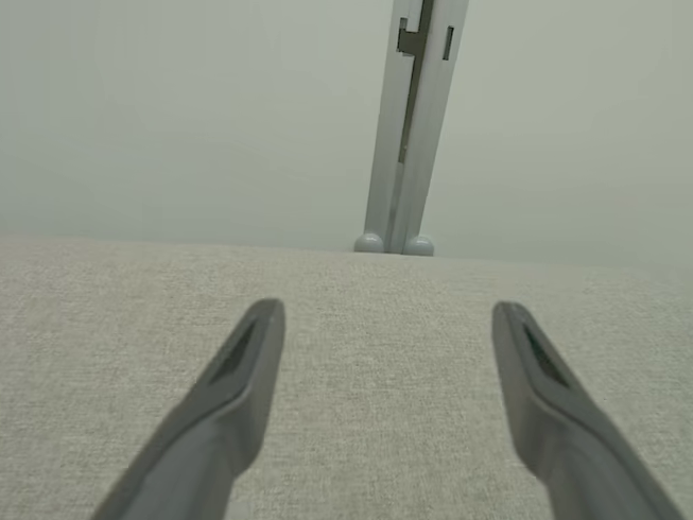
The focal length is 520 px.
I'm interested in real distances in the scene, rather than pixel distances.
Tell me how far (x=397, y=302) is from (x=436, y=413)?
92 millimetres

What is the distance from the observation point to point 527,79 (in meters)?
0.615

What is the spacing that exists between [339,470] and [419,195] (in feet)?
1.706

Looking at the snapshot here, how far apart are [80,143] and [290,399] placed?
49.9 cm

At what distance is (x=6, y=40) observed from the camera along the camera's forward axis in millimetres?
538

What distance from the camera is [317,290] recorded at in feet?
1.016

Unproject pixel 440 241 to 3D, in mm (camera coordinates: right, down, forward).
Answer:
(131, -26, 713)

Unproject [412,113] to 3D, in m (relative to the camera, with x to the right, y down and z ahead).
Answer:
(0.080, -0.176, 0.630)

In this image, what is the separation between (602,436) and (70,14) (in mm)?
620

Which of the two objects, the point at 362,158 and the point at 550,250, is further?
the point at 550,250

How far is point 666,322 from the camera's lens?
321 mm

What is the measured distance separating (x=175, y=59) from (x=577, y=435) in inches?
23.15

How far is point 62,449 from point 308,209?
1.628 feet

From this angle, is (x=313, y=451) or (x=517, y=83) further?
(x=517, y=83)

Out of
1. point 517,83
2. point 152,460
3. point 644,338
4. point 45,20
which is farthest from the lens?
point 517,83

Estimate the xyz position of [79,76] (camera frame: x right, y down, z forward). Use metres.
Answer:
(-0.281, -0.193, 0.562)

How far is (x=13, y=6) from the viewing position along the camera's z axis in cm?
52.5

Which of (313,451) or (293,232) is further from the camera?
(293,232)

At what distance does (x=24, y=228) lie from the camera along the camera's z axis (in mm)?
631

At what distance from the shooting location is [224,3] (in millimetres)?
545

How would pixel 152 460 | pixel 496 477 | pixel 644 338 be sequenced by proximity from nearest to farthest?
pixel 152 460
pixel 496 477
pixel 644 338

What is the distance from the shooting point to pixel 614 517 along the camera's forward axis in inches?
2.38

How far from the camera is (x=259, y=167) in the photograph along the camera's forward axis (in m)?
0.630
